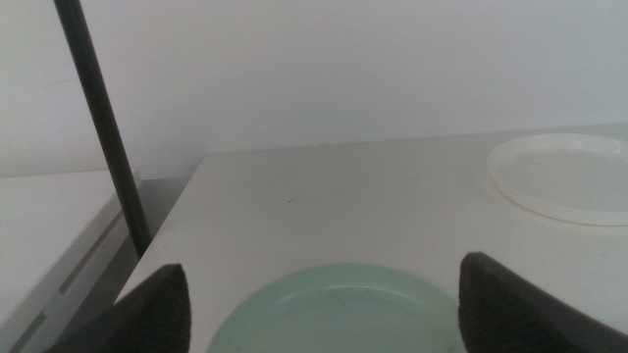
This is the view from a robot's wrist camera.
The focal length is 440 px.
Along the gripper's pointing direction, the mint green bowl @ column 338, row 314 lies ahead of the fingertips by 177 mm.
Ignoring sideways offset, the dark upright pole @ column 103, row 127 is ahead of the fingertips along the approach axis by 296 mm.
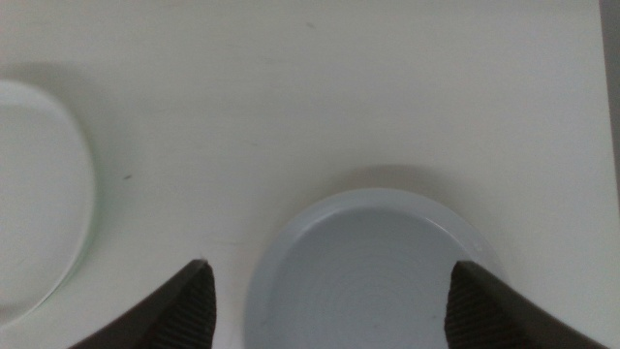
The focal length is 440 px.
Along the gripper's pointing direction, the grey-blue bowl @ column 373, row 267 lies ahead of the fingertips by 173 mm.
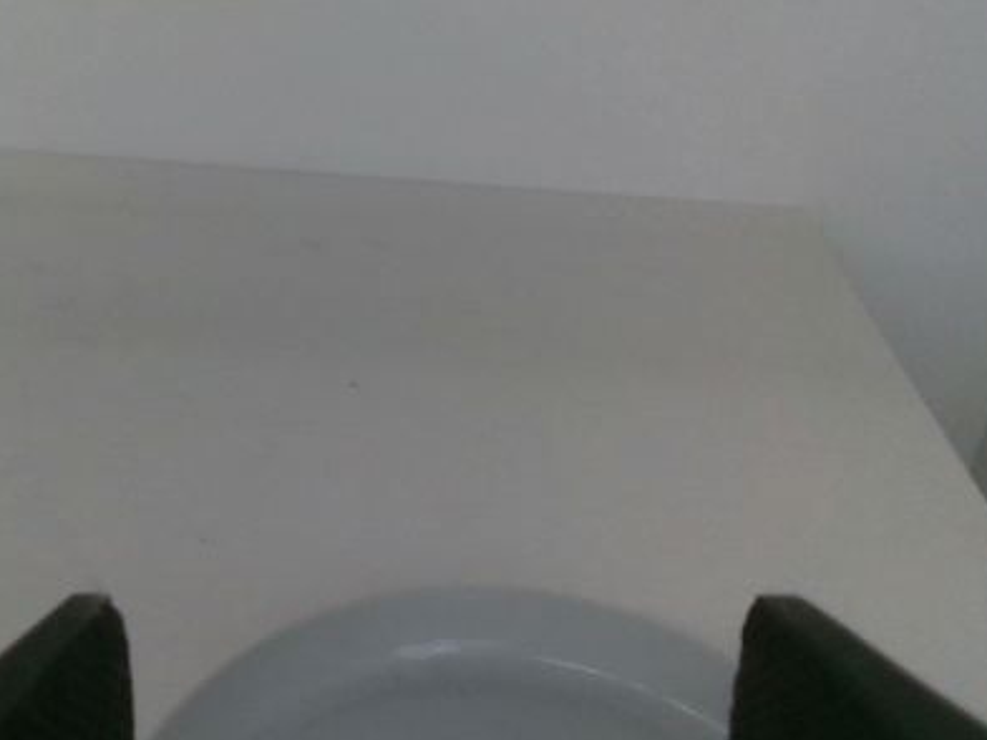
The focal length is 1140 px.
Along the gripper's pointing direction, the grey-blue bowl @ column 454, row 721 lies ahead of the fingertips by 149 mm.
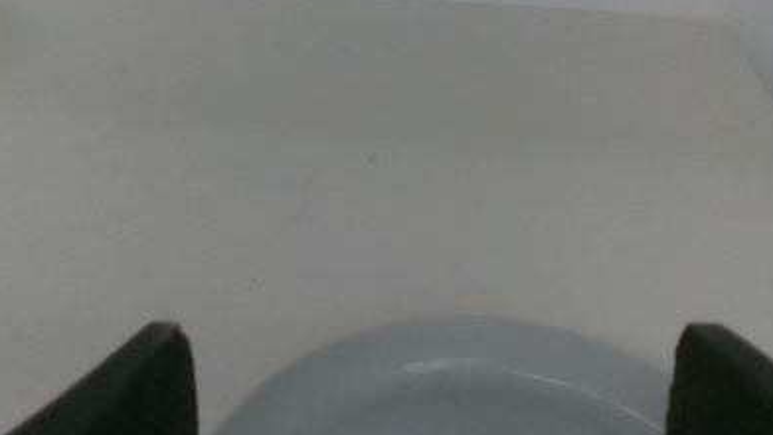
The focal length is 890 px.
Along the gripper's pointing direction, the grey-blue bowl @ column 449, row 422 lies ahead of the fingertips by 150 mm.
